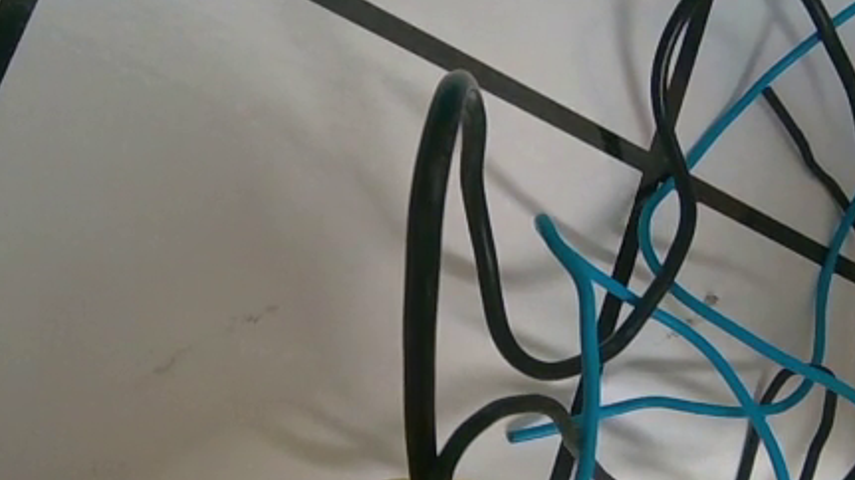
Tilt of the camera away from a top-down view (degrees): 24
